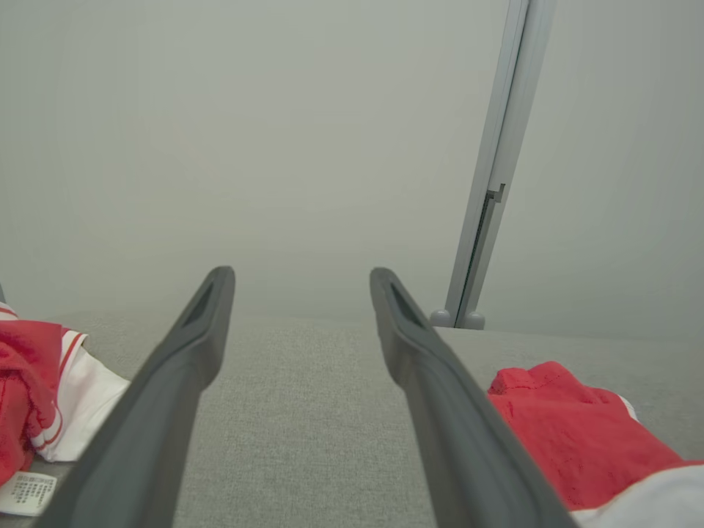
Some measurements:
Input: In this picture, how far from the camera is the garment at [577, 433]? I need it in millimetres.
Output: 246
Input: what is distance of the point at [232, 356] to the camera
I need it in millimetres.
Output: 350
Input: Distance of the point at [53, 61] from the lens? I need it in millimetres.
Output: 524
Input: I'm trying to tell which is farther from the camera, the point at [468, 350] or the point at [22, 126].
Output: point at [22, 126]
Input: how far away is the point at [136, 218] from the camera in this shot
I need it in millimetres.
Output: 635
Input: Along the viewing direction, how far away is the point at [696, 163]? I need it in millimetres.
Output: 659
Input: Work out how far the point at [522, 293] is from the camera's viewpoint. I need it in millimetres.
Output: 743
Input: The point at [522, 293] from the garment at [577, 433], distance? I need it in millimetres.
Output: 535
